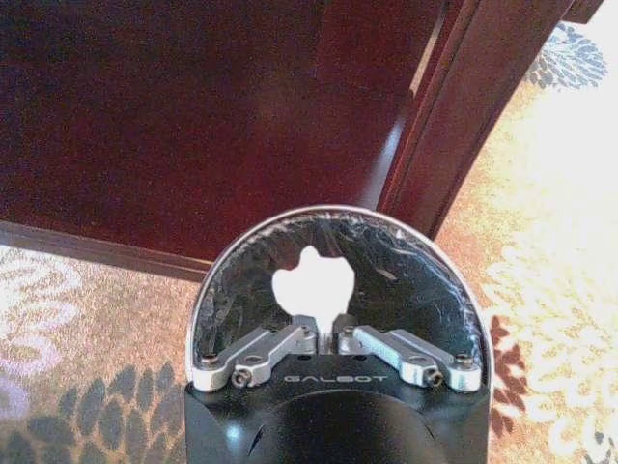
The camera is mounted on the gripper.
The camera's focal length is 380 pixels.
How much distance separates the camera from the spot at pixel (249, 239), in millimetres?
The camera is 299 mm from the spot at pixel (249, 239).
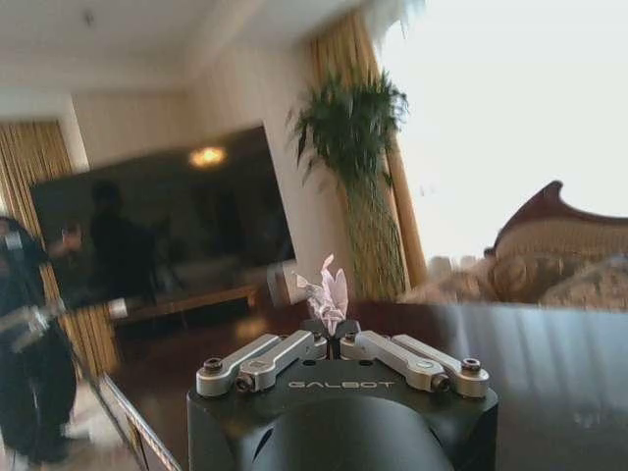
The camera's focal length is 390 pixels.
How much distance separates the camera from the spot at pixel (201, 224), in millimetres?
The camera is 2497 mm from the spot at pixel (201, 224).
